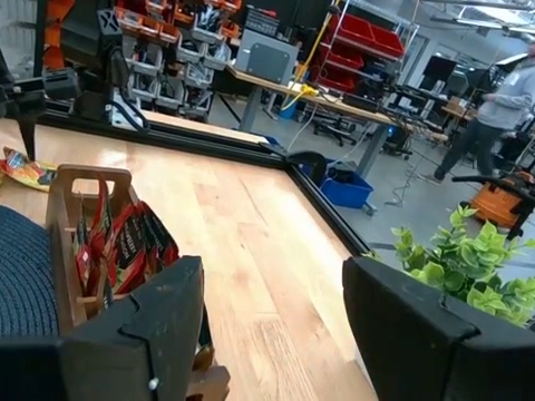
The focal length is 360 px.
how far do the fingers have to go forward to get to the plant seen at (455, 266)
11.8 cm
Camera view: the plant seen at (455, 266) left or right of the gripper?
right
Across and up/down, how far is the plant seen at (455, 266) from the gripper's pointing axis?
right 13.8 cm, then down 7.2 cm
